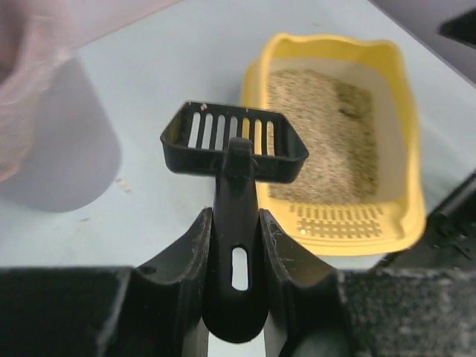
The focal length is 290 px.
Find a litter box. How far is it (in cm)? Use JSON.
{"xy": [405, 142], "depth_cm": 45.9}
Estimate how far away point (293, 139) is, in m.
0.238
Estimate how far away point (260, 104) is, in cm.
41.3
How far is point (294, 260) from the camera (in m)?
0.089
